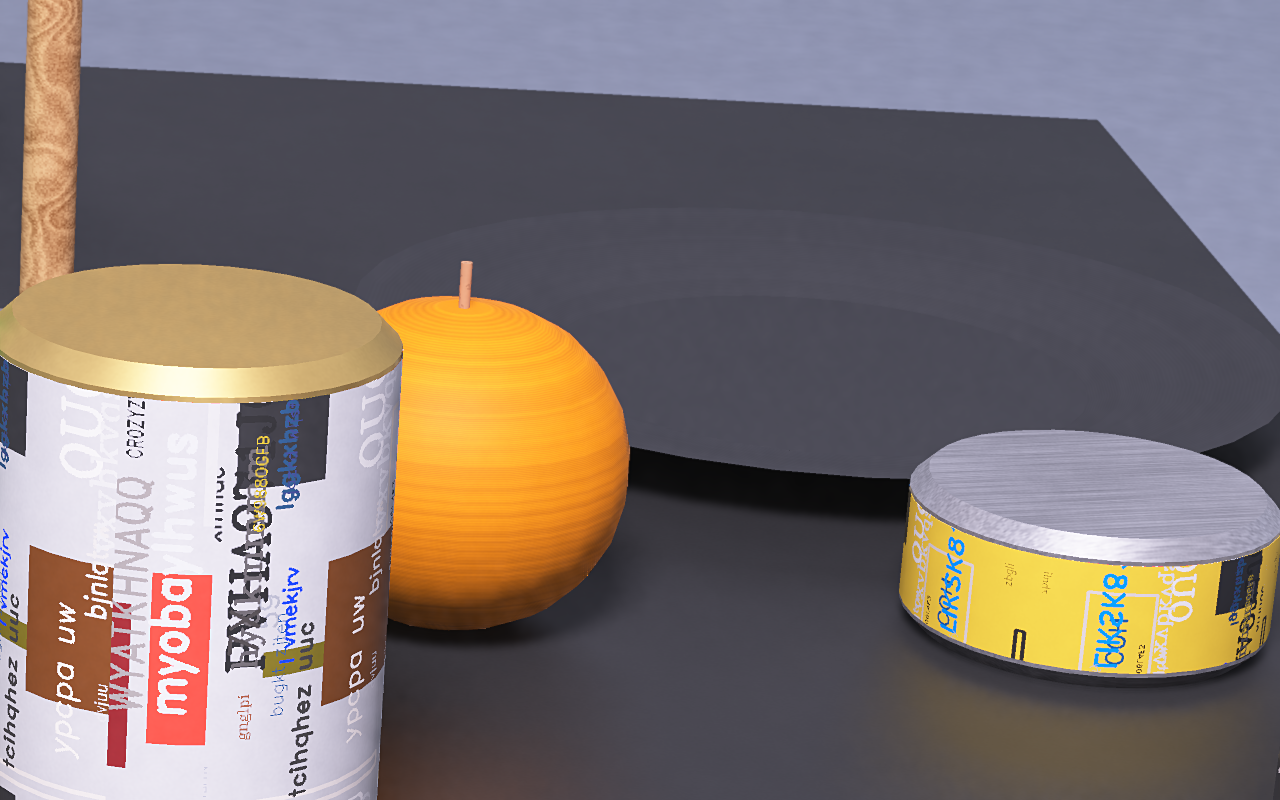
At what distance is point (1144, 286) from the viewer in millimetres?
1139

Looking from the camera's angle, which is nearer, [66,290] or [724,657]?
[66,290]

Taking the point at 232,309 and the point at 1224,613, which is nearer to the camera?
the point at 232,309

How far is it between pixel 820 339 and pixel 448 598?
10.96 inches

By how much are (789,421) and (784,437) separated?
14 millimetres

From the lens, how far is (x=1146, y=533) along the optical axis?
2.829 feet

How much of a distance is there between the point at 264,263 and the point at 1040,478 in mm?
330

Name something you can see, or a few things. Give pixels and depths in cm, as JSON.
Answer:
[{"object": "can", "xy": [1090, 558], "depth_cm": 85.6}]

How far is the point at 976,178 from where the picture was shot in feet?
4.317

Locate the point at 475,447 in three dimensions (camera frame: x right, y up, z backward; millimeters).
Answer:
(-35, -10, -833)

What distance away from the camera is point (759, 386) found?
105.4cm

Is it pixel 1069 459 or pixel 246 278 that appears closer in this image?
pixel 246 278

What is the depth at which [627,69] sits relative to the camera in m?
4.692

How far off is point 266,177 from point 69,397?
1.888ft

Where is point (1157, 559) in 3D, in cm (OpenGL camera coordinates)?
(11.3, -3.5, -85.7)

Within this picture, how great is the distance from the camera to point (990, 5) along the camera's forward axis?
5.235m

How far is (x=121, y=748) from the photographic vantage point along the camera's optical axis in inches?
27.18

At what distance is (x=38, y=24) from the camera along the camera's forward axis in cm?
86.9
